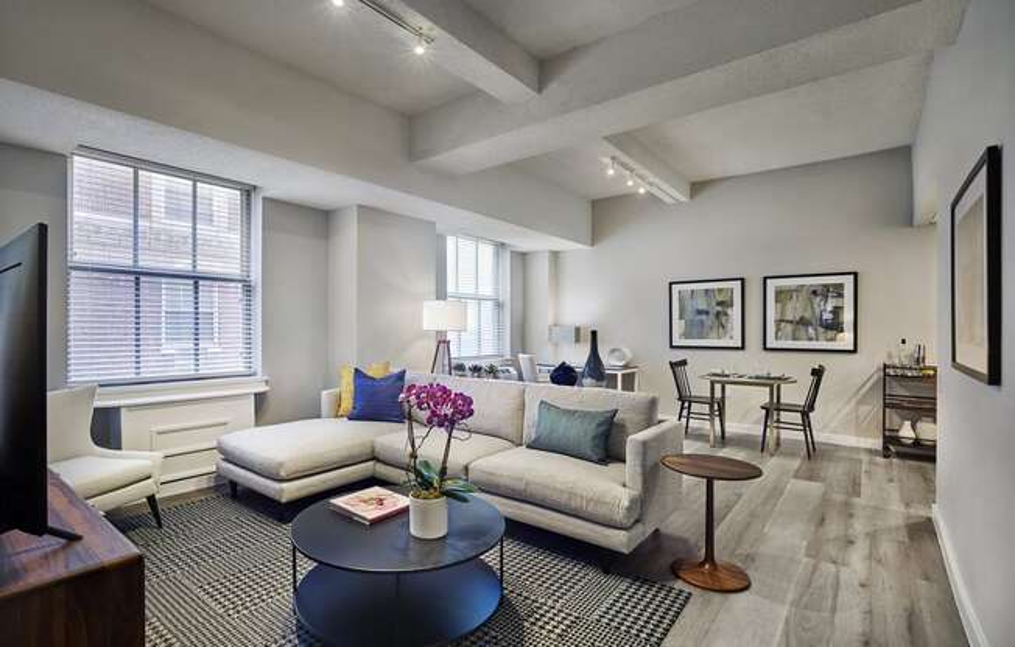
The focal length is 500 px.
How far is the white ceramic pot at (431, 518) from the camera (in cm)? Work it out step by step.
Opposite edges: (428, 498), (428, 540)
True size ≈ 17.1 cm
Size in the image = 540 - 498 = 42 px
Distance from the camera = focal length * true size / size in the image = 500 * 17.1 / 42 = 203.6 cm
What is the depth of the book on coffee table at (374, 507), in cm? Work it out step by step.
Opposite edges: (329, 501), (409, 503)
True size ≈ 37.4 cm
Size in the image = sqrt((409 - 329)^2 + (503 - 501)^2) = 80 px
Distance from the camera = focal length * true size / size in the image = 500 * 37.4 / 80 = 233.8 cm
